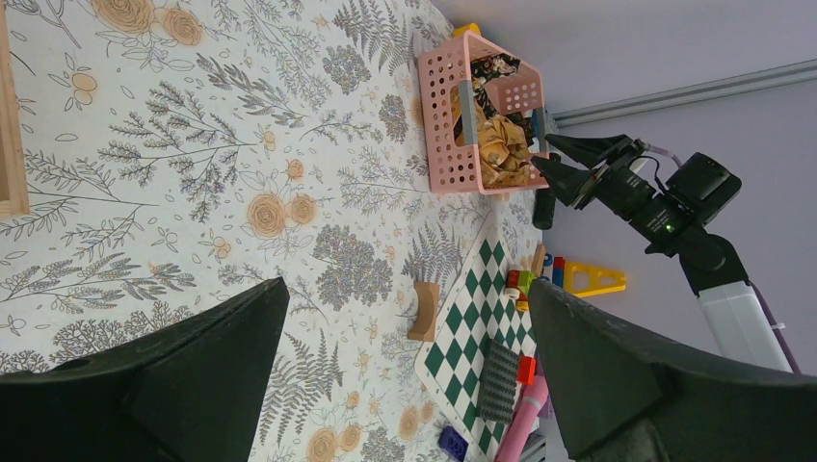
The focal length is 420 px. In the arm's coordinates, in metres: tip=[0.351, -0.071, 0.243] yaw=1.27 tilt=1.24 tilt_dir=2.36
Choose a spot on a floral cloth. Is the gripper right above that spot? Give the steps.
Floral cloth: at (223, 113)
Where the gripper would land: (138, 285)
Offset right in the image ~ 0.050 m
Offset up in the image ~ 0.142 m
Image right, in the arm's axes = (cos(yaw), sin(yaw)) = (cos(1.27), sin(1.27)) = (0.296, 0.955)
Image up, in the arm's axes = (-sin(yaw), cos(yaw)) = (-0.955, 0.296)
Move = offset right * image right + offset up * image up = 0.050 * (0.296, 0.955) + 0.142 * (-0.955, 0.296) = (-0.121, 0.090) m
Target = tip + move = (0.351, -0.071) + (-0.121, 0.090) = (0.230, 0.019) m
Length of the move = sqrt((-0.121)**2 + 0.090**2) = 0.151 m
Lined up (within 0.02 m)? 0.151 >= 0.02, so no
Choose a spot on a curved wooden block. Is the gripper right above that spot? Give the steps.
Curved wooden block: at (427, 289)
Where the gripper would land: (138, 285)
Offset right in the image ~ 0.335 m
Offset up in the image ~ -0.003 m
Image right, in the arm's axes = (cos(yaw), sin(yaw)) = (cos(1.27), sin(1.27)) = (0.296, 0.955)
Image up, in the arm's axes = (-sin(yaw), cos(yaw)) = (-0.955, 0.296)
Move = offset right * image right + offset up * image up = 0.335 * (0.296, 0.955) + (-0.003) * (-0.955, 0.296) = (0.102, 0.319) m
Target = tip + move = (0.351, -0.071) + (0.102, 0.319) = (0.453, 0.248) m
Length of the move = sqrt(0.102**2 + 0.319**2) = 0.335 m
Lined up (within 0.02 m)? 0.335 >= 0.02, so no
